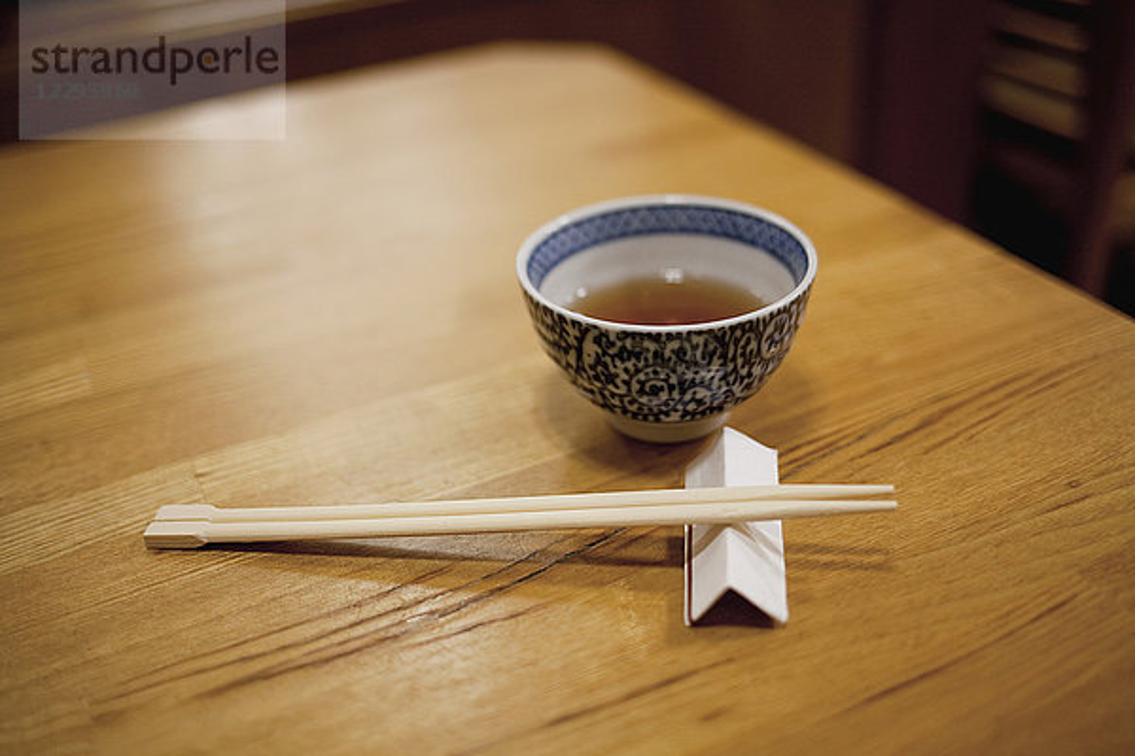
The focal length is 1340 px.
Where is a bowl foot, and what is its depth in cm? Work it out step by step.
Pixel: (666, 428)
Edges: (615, 429), (723, 424)
Apparent size = sqrt((723 - 615)^2 + (429 - 424)^2) = 108 px
Physical size: about 3.4 cm
Distance = focal length * physical size / apparent size = 1340 * 3.4 / 108 = 42.2 cm
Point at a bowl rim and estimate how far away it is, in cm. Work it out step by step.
Pixel: (646, 205)
Edges: (517, 257), (816, 257)
Apparent size = 816 - 517 = 299 px
Physical size: about 9.9 cm
Distance = focal length * physical size / apparent size = 1340 * 9.9 / 299 = 44.4 cm
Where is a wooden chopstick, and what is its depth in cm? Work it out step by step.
Pixel: (513, 515)
Edges: (144, 537), (893, 503)
Apparent size = sqrt((893 - 144)^2 + (537 - 503)^2) = 750 px
Physical size: about 21.2 cm
Distance = focal length * physical size / apparent size = 1340 * 21.2 / 750 = 37.9 cm
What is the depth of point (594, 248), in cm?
44.5
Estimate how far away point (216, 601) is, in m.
0.373
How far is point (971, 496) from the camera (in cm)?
38.9
